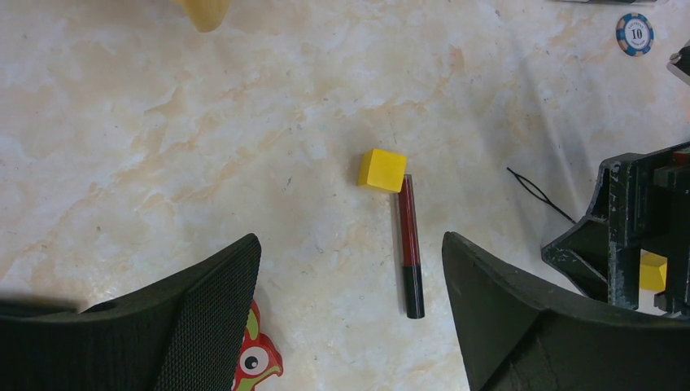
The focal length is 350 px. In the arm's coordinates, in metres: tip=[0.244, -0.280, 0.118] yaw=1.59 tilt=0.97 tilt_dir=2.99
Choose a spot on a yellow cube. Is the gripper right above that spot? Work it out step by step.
Yellow cube: at (382, 171)
Where the gripper would land: (315, 234)
Error right in the image ~ 0.040 m
Error up in the image ~ 0.042 m
Image right, in the arm's axes = (cos(yaw), sin(yaw)) = (cos(1.59), sin(1.59)) = (-0.019, 1.000)
Image up, in the arm's axes = (-sin(yaw), cos(yaw)) = (-1.000, -0.019)
Move = error right * image right + error up * image up = 0.040 * (-0.019, 1.000) + 0.042 * (-1.000, -0.019) = (-0.043, 0.039) m
Target = tip + move = (0.244, -0.280) + (-0.043, 0.039) = (0.201, -0.241) m
Length of the move = sqrt((-0.043)**2 + 0.039**2) = 0.058 m
Lined up (within 0.02 m)? 0.058 >= 0.02, so no
